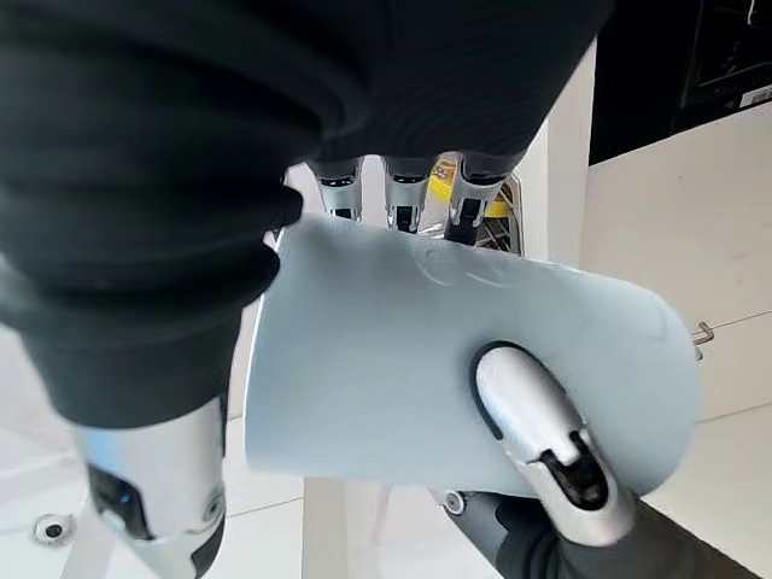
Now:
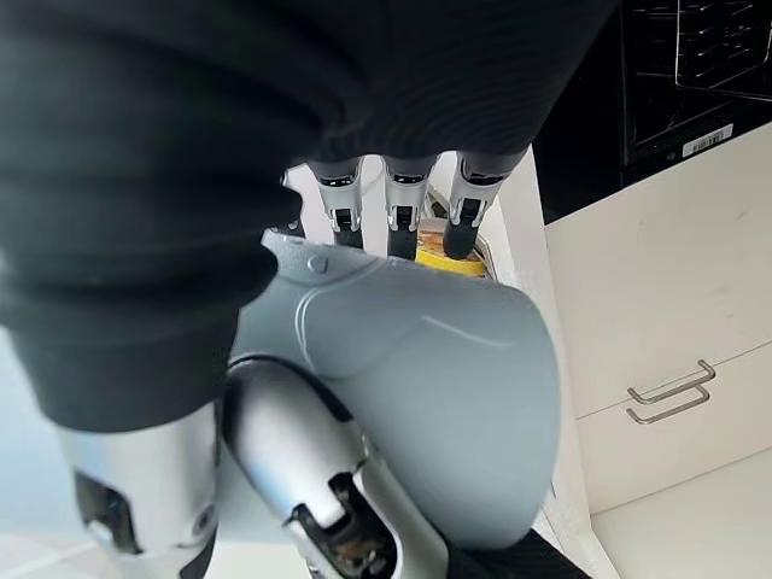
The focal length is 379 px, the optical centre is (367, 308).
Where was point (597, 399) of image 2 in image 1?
hidden
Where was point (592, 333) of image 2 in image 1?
hidden
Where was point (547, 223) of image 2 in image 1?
[591, 164]
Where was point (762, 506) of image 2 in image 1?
[729, 458]
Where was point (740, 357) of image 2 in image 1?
[741, 320]
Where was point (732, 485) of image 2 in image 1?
[704, 437]
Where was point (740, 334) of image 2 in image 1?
[747, 298]
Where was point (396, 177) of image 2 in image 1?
on the gripper
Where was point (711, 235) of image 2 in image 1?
[747, 195]
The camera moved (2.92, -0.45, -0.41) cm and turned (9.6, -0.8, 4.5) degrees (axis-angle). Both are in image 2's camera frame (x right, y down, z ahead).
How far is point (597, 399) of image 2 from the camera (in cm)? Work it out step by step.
Match in image 1: hidden, so can't triangulate
Depth ≈ 65.2 cm
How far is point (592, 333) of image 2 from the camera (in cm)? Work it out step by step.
Match in image 1: hidden, so can't triangulate
Depth ≈ 54.5 cm
